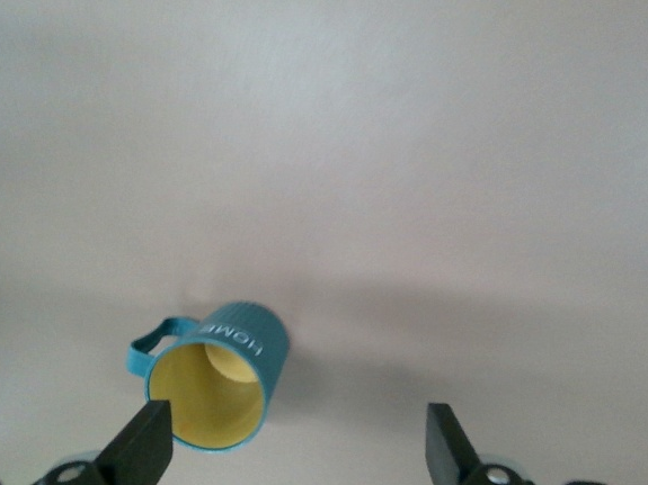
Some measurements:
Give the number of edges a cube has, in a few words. Twelve edges
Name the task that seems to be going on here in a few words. Picking up a mug
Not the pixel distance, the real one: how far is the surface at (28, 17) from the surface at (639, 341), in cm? 57.0
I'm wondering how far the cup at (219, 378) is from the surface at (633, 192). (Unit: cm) 37.0
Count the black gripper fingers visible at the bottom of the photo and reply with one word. Two
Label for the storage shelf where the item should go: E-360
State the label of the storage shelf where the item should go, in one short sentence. The item should go to the shelf labelled E-360.
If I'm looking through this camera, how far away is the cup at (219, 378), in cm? 37.4
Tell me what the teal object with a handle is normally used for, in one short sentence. It is normally used for drinking beverages such as coffee or tea.
